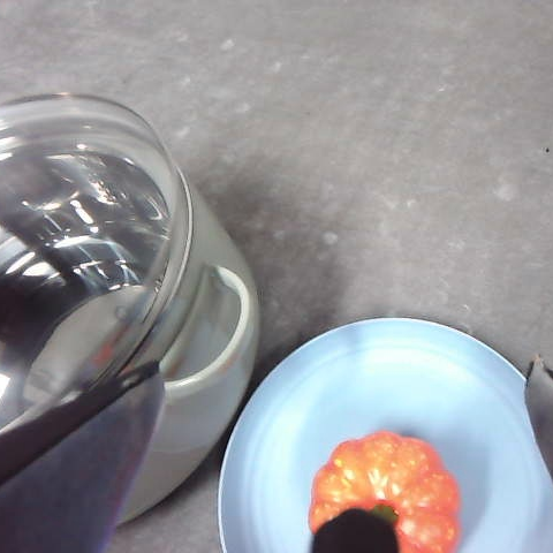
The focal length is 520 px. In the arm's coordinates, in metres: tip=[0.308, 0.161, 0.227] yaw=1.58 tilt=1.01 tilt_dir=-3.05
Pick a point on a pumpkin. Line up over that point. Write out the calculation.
Pumpkin: at (386, 478)
Going straight down, the gripper lands at: (383, 510)
Gap right in the picture ≈ 0.002 m
Gap up in the picture ≈ 0.015 m
Picture right, in the arm's axes = (cos(yaw), sin(yaw)) = (cos(1.58), sin(1.58)) = (-0.009, 1.000)
Picture up, in the arm's axes = (-sin(yaw), cos(yaw)) = (-1.000, -0.009)
Move = gap right * picture right + gap up * picture up = 0.002 * (-0.009, 1.000) + 0.015 * (-1.000, -0.009) = (-0.015, 0.002) m
Goal = tip + move = (0.308, 0.161) + (-0.015, 0.002) = (0.293, 0.163) m
Distance to move = sqrt((-0.015)^2 + 0.002^2) = 0.015 m
Lined up before the move (within 0.02 m)? 0.015 < 0.02, so yes
